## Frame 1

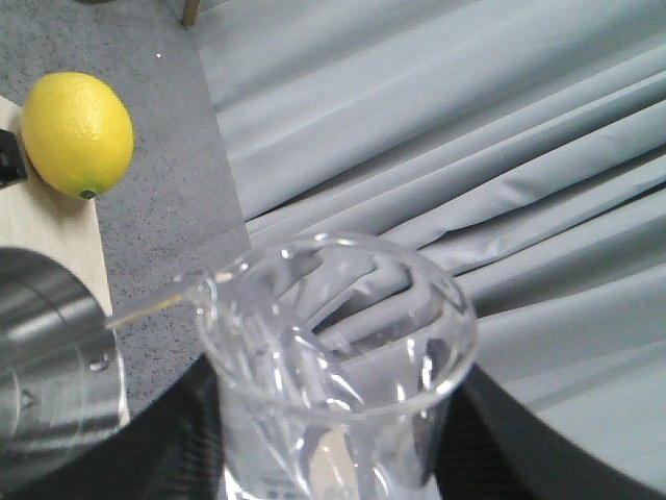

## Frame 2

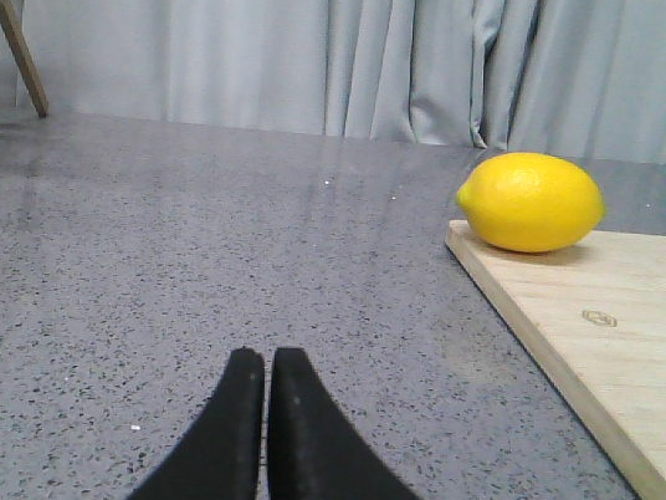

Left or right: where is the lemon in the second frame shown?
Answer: right
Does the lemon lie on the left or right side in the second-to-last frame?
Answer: left
